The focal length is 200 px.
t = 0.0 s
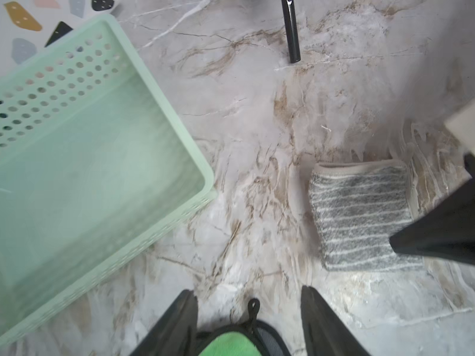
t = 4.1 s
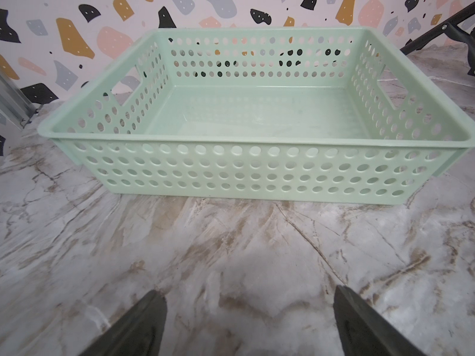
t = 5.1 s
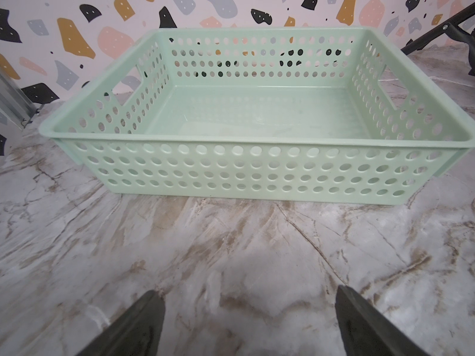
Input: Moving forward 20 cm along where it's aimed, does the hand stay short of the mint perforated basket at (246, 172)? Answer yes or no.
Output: No
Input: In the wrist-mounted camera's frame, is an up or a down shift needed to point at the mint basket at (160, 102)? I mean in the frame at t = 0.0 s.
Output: Up
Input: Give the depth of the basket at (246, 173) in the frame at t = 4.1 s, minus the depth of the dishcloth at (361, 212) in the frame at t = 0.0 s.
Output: -9.3 cm
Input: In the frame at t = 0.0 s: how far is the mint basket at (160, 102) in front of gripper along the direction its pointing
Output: 16.8 cm
